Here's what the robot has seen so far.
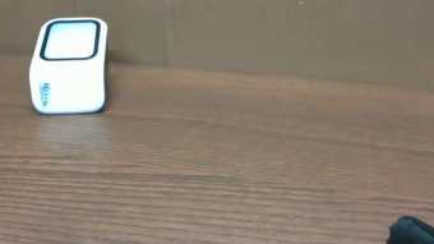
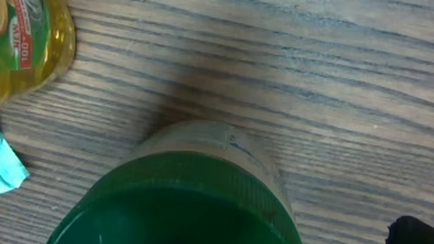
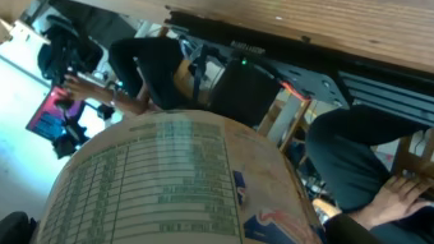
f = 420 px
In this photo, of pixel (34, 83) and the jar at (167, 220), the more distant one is pixel (34, 83).
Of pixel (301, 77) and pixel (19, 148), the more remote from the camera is pixel (19, 148).
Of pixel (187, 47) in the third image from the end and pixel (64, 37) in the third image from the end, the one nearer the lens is pixel (64, 37) in the third image from the end.
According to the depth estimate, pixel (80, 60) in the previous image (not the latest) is 172 millimeters from the camera.
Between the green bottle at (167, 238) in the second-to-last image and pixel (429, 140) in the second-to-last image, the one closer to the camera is the green bottle at (167, 238) in the second-to-last image.
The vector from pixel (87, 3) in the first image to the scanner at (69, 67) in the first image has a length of 178 millimeters.
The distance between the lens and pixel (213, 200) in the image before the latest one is 90 millimeters.
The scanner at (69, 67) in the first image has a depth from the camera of 486 millimeters.
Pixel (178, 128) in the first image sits 490 millimeters from the camera.
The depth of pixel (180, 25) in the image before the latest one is 167 millimeters.
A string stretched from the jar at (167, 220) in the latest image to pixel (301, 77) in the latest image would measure 356 millimeters.
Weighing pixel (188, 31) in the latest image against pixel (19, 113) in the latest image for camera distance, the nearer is pixel (188, 31) in the latest image.
